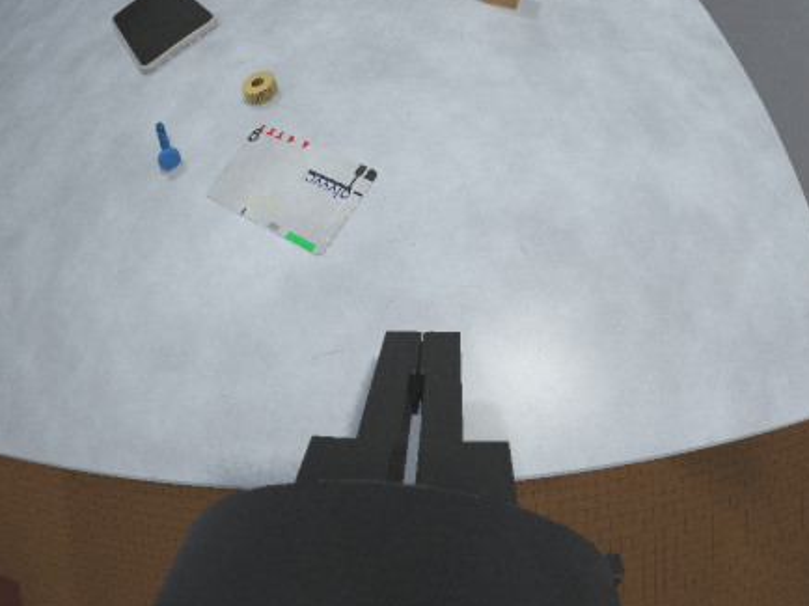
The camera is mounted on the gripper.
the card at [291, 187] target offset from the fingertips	left 74 mm / up 50 mm / forward 79 mm
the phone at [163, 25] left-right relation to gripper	left
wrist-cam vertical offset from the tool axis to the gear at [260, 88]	up 108 mm
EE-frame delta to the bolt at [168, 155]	left 154 mm / up 76 mm / forward 85 mm
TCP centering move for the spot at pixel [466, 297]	right 17 mm / up 3 mm
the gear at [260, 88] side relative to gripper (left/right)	left
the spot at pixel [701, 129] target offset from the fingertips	right 173 mm / up 90 mm / forward 125 mm
